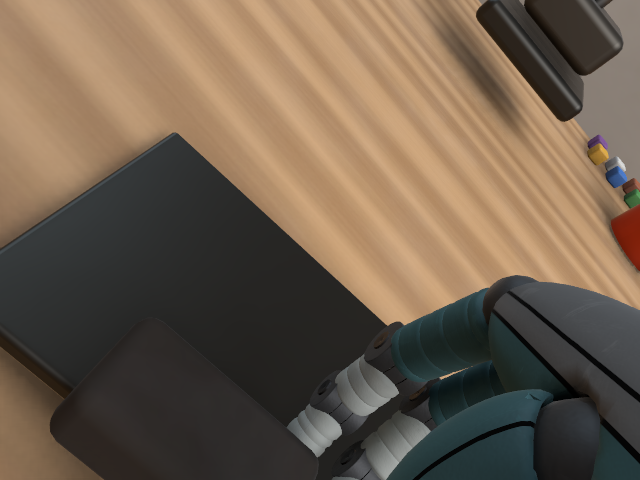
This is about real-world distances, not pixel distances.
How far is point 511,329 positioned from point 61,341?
114 millimetres

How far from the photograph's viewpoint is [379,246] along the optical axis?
0.995ft

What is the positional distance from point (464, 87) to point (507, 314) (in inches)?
18.95

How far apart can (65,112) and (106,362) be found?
113 millimetres

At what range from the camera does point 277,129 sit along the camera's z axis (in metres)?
0.29

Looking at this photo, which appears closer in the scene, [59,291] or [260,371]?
[59,291]

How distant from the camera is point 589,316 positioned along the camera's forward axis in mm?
88

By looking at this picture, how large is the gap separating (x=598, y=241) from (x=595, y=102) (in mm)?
1785

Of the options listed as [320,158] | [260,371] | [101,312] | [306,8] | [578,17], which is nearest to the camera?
[101,312]

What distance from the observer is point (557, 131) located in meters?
0.71

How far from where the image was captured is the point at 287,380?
0.20 m

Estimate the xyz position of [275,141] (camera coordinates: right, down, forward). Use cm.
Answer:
(-2.2, -4.8, 28.9)

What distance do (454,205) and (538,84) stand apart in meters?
0.21

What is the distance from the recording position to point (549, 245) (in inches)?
18.89

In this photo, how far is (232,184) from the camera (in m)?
0.23

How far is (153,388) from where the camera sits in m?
0.13

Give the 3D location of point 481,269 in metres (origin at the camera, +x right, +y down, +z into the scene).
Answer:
(0.100, 0.018, 0.371)

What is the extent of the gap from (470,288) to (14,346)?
0.847 feet

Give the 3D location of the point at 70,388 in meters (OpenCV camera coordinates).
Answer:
(-0.062, 0.037, 0.149)

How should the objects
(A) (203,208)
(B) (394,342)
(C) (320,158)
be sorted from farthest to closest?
(C) (320,158) > (A) (203,208) > (B) (394,342)

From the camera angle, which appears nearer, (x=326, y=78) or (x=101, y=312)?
(x=101, y=312)

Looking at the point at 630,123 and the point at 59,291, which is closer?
the point at 59,291

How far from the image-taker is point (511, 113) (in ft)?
2.01
